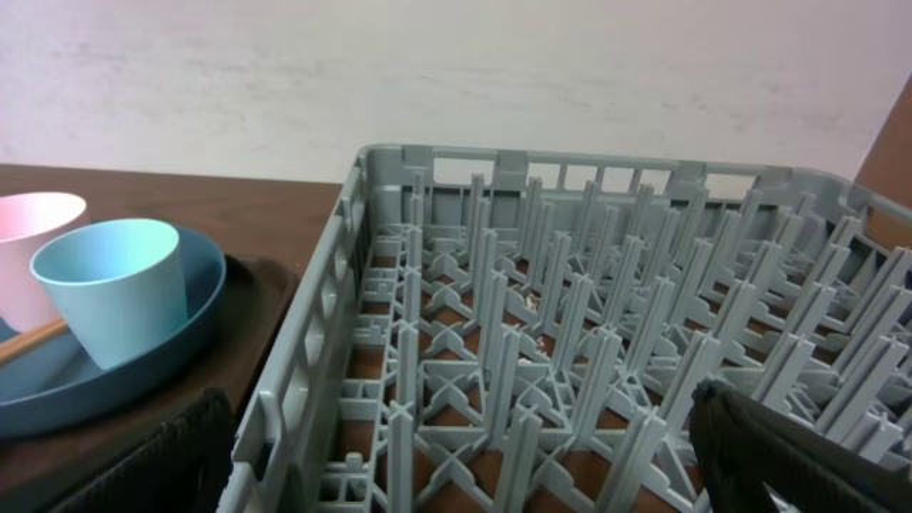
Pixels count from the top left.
Question: In this picture, the light-blue cup is left of the gripper or right? Answer in JSON.
Answer: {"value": "left"}

Question: What is the remaining forward travel for the fingers to reach the light-blue cup? Report lengths in inches. Answer in JSON.
Answer: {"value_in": 6.1}

